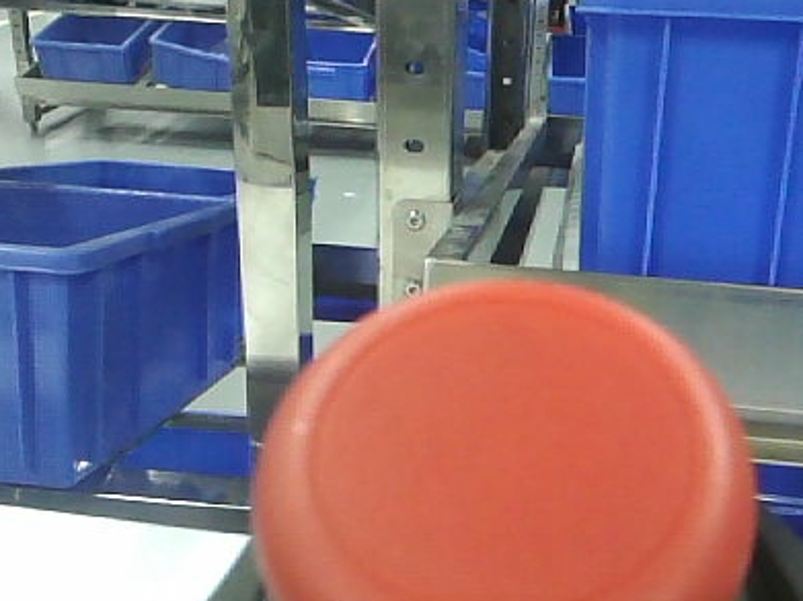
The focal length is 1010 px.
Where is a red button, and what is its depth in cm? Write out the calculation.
Location: (508, 509)
Edge pixels: (255, 505), (754, 505)
Apparent span = 754 - 255 = 499 px
Actual span ≈ 3.9 cm
Depth = focal length * actual span / apparent span = 1010 * 3.9 / 499 = 7.9 cm
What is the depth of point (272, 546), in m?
0.08
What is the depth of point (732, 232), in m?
0.54
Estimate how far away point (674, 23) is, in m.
0.51
